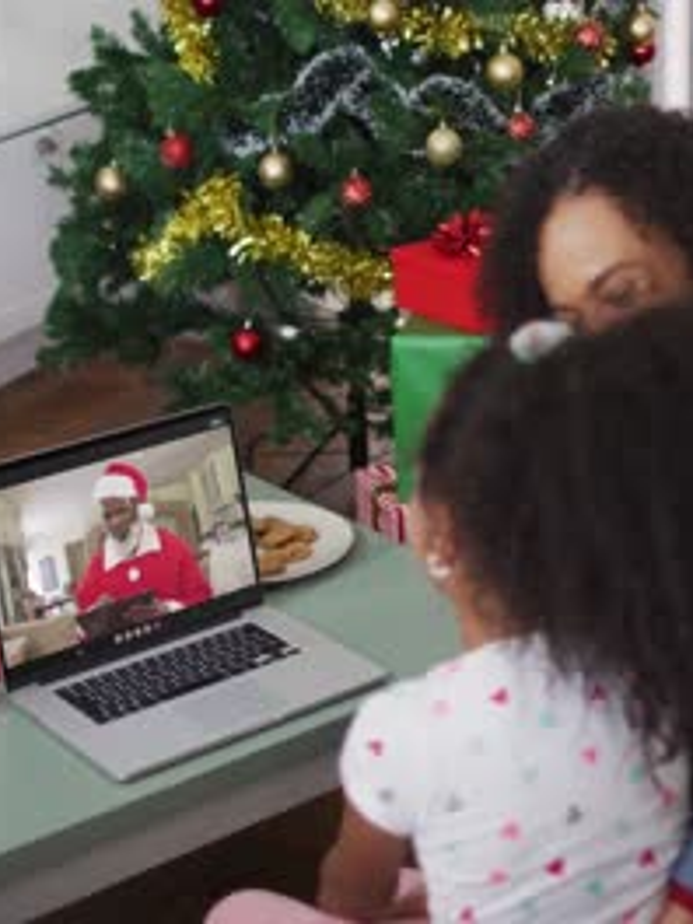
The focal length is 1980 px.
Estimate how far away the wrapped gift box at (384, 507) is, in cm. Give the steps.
Endpoints: (385, 462), (393, 541)
Physical size ≈ 11.3 cm
Size in pixels = sqrt((393 - 385)^2 + (541 - 462)^2) = 79 px
Depth = focal length * physical size / size in pixels = 1980 * 11.3 / 79 = 283.2 cm
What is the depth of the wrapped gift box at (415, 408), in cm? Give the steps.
Endpoints: (481, 335), (402, 500)
Physical size ≈ 24.6 cm
Size in pixels = sqrt((481 - 402)^2 + (500 - 335)^2) = 183 px
Depth = focal length * physical size / size in pixels = 1980 * 24.6 / 183 = 266.2 cm
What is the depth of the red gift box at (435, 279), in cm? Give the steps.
Endpoints: (470, 210), (470, 333)
Physical size ≈ 17.7 cm
Size in pixels = 333 - 210 = 123 px
Depth = focal length * physical size / size in pixels = 1980 * 17.7 / 123 = 284.9 cm
